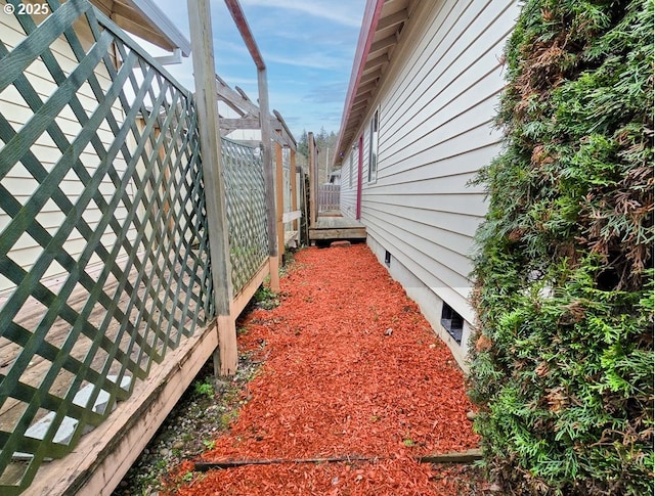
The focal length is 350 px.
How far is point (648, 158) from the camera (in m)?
1.20
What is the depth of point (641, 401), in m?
1.22
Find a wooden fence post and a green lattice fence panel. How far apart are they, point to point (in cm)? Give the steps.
Wooden fence post: at (269, 174), depth ≈ 401.2 cm
Green lattice fence panel: at (244, 210), depth ≈ 346.0 cm
Offset in the image plane ≈ 49.5 cm
Depth offset = 401.2 − 346.0 = 55.2 cm
Total distance = √(offset in the image plane² + depth offset²) = √(49.5² + 55.2²) = 74.1 cm
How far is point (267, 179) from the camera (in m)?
4.03
